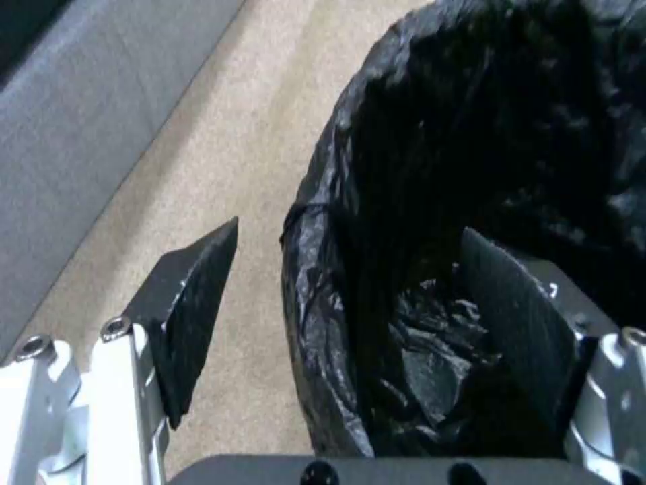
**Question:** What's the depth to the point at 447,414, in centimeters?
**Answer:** It's roughly 34.4 centimeters from the lens.

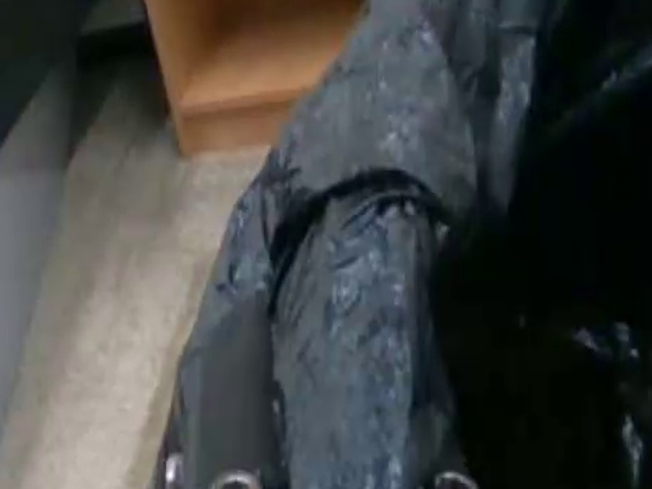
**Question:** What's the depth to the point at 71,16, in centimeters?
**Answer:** It's roughly 93.0 centimeters from the lens.

